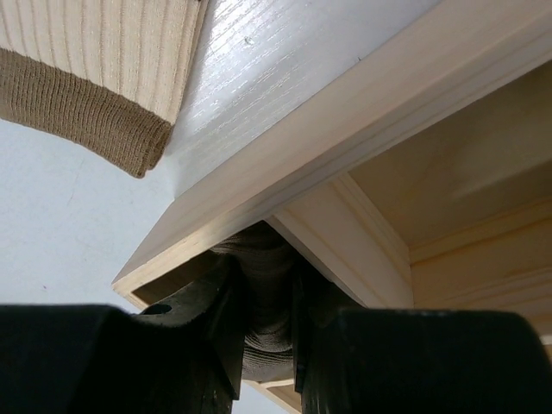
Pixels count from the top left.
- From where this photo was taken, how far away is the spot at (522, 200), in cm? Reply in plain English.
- From the viewpoint of this photo, the spot at (522, 200) is 12.1 centimetres away.
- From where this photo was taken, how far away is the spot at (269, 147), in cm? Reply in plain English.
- From the viewpoint of this photo, the spot at (269, 147) is 10.5 centimetres away.
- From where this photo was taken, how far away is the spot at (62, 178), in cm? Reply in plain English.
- From the viewpoint of this photo, the spot at (62, 178) is 16.9 centimetres away.
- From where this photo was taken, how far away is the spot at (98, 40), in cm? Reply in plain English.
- From the viewpoint of this photo, the spot at (98, 40) is 11.3 centimetres away.
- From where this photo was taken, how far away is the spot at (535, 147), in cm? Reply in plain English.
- From the viewpoint of this photo, the spot at (535, 147) is 10.8 centimetres away.
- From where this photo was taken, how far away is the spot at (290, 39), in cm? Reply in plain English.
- From the viewpoint of this photo, the spot at (290, 39) is 10.3 centimetres away.
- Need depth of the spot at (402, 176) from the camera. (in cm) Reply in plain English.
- The distance between the lens and the spot at (402, 176) is 12.5 centimetres.
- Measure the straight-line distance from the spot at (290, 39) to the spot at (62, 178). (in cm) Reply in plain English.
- The vector from the spot at (290, 39) to the spot at (62, 178) has a length of 13.6 centimetres.
